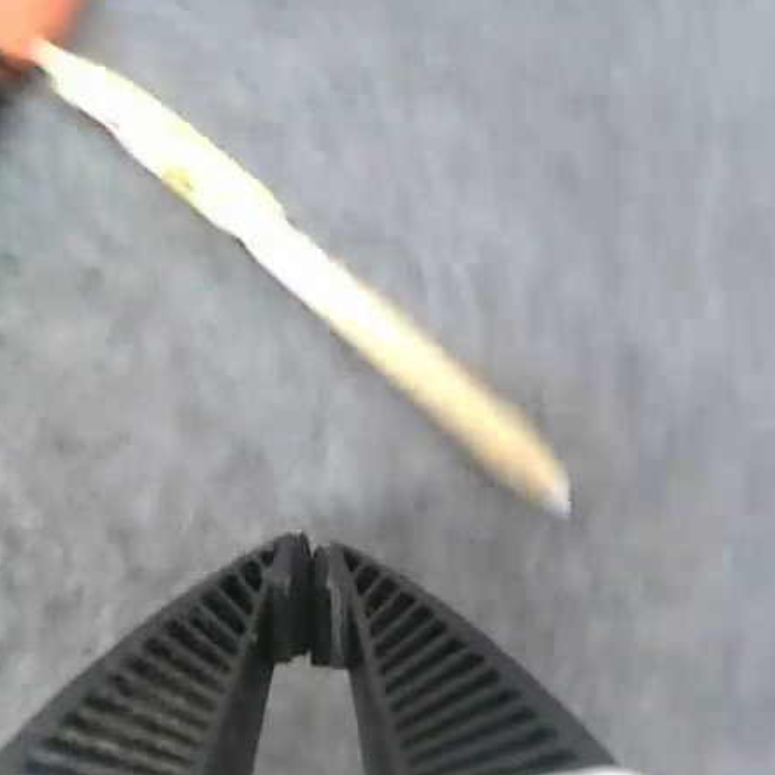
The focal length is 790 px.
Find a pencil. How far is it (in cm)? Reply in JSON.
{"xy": [149, 130], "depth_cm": 16.9}
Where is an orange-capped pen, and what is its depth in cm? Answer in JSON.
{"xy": [9, 16], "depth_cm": 16.3}
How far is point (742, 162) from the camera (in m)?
0.221
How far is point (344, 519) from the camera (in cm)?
16.4
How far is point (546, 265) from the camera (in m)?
0.193
